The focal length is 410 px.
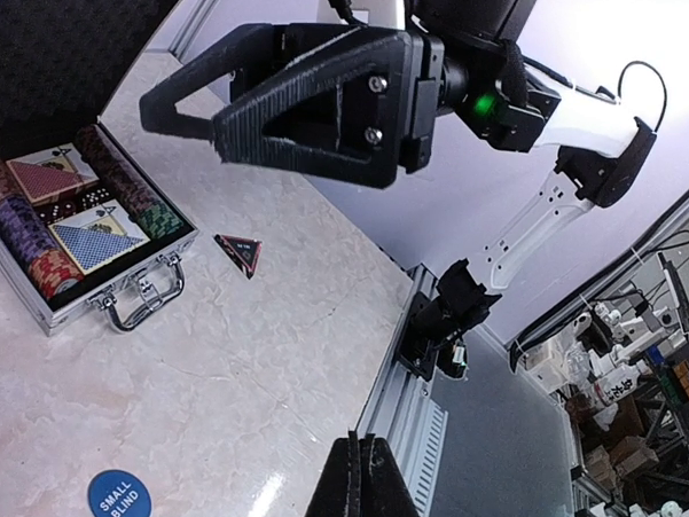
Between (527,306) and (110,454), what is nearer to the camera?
(110,454)

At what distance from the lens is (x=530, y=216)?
494 mm

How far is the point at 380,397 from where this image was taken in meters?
0.489

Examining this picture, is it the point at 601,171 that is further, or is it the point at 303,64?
the point at 601,171

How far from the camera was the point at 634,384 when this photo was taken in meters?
0.753

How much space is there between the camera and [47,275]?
0.864ft

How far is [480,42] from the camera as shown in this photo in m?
0.199

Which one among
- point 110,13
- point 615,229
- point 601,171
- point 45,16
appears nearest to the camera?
point 45,16

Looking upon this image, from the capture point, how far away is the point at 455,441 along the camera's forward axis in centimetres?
52.0

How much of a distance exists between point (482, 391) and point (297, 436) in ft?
1.328

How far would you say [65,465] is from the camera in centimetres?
21.7

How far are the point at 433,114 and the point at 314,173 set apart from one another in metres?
0.064

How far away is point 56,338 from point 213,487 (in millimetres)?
179

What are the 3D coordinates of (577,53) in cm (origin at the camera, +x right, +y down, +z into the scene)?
(42.3, -37.4, 58.8)

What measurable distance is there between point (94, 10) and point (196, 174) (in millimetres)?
295

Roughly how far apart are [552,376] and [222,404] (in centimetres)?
76.3

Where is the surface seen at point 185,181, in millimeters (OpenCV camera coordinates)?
(-217, -104, 517)

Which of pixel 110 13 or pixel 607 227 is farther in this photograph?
pixel 607 227

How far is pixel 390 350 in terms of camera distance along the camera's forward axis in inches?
22.52

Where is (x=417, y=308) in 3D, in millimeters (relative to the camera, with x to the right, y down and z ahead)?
(125, 86, 681)

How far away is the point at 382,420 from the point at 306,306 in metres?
0.173

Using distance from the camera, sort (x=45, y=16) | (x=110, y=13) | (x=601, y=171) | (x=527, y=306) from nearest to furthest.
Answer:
(x=45, y=16) < (x=110, y=13) < (x=601, y=171) < (x=527, y=306)

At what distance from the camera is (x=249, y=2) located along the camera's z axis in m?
0.730
